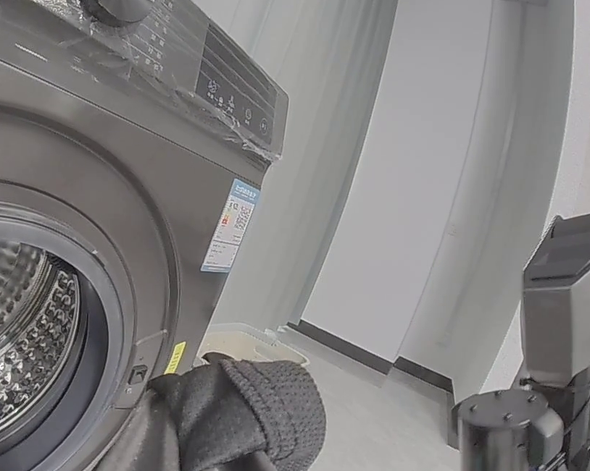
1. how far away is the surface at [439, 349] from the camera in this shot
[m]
2.53
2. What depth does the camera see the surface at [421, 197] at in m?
2.36
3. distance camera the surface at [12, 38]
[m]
0.16
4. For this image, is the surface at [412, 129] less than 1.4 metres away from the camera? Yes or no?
No.
